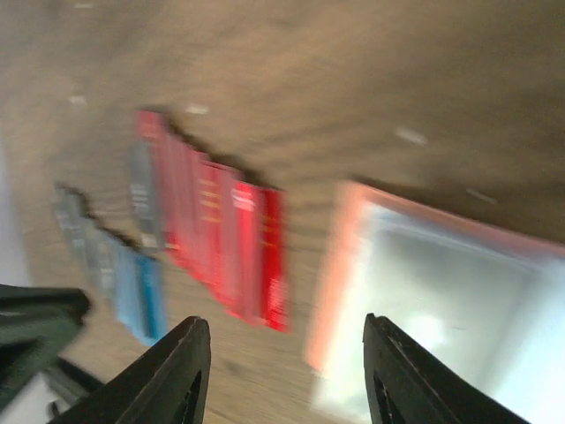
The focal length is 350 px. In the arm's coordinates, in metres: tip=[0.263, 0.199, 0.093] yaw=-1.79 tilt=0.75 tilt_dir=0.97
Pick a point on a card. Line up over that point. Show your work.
Card: at (275, 283)
Where the gripper would land: (391, 273)
Gap right in the image ≈ -0.071 m
Gap up in the image ≈ -0.025 m
Image right, in the arm's axes = (cos(yaw), sin(yaw)) = (cos(-1.79), sin(-1.79)) = (-0.217, -0.976)
Image up, in the arm's axes = (-sin(yaw), cos(yaw)) = (0.976, -0.217)
Move = gap right × image right + gap up × image up = -0.071 × (-0.217, -0.976) + (-0.025) × (0.976, -0.217) = (-0.009, 0.075) m
Goal = tip + move = (0.263, 0.199) + (-0.009, 0.075) = (0.254, 0.274) m
Distance to move = √((-0.009)² + 0.075²) = 0.076 m
Lined up before moving (within 0.02 m)? 0.076 ≥ 0.02, so no
